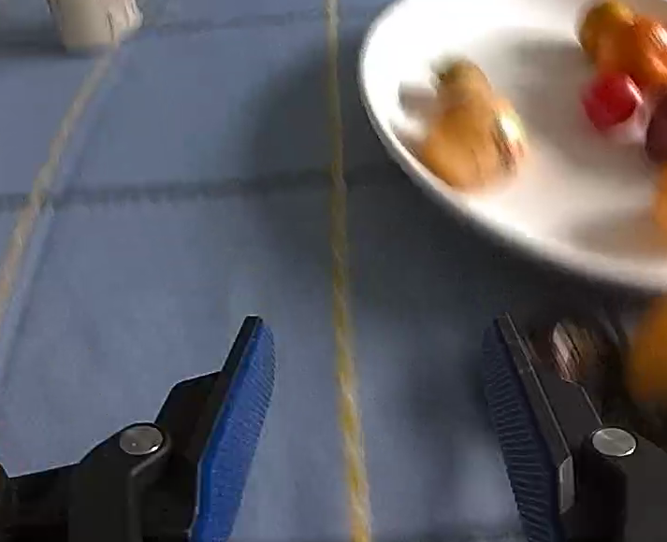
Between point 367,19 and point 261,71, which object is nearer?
point 261,71

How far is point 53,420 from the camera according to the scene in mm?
201

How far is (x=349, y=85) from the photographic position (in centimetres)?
31.2

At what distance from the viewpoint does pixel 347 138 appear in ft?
0.933

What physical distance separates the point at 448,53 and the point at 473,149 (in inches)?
4.23

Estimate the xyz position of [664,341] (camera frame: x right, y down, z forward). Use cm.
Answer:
(10.5, 2.6, 16.3)

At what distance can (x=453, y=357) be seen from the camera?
0.208 m

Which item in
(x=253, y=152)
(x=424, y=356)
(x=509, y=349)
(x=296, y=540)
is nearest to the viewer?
(x=509, y=349)

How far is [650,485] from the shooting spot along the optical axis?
6.7 cm

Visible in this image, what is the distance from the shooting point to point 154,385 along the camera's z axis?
0.210 metres

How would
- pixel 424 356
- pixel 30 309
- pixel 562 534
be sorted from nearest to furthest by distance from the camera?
pixel 562 534
pixel 424 356
pixel 30 309

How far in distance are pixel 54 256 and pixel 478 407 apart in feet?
0.646

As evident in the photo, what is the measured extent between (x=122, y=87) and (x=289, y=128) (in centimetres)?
12.2

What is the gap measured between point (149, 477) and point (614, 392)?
0.156 metres

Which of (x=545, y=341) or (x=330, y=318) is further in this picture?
(x=330, y=318)

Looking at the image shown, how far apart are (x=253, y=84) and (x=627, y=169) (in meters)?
0.211

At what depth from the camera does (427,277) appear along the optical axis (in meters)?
0.231

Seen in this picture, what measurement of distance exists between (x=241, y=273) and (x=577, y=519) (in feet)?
0.617

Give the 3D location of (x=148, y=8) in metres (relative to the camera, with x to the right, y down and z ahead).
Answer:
(-0.147, -0.196, 0.393)

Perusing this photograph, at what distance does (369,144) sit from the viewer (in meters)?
0.281

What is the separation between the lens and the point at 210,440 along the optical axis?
86 millimetres

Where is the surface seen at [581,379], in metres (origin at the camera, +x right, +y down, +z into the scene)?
(0.080, 0.038, 0.175)

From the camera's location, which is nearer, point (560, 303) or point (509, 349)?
point (509, 349)
